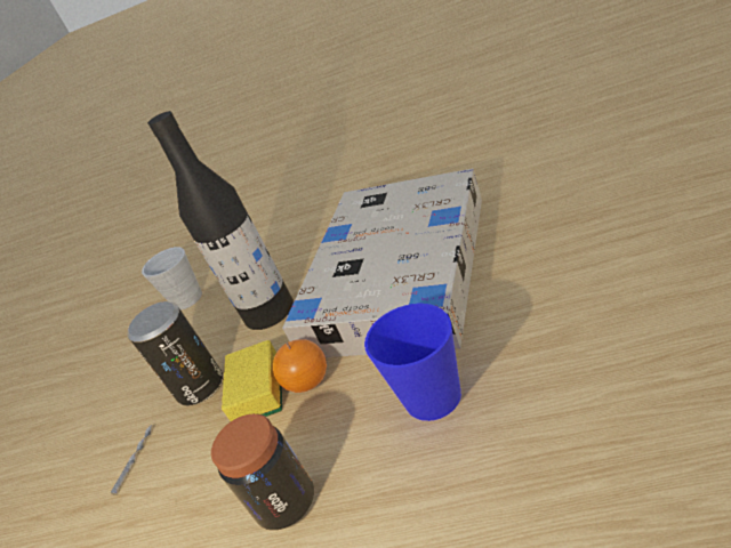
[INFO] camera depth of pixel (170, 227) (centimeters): 118
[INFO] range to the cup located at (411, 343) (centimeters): 63
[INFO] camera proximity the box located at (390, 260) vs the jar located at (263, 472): jar
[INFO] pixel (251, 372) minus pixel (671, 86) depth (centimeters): -26
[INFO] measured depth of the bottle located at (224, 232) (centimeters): 73
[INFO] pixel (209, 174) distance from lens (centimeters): 72
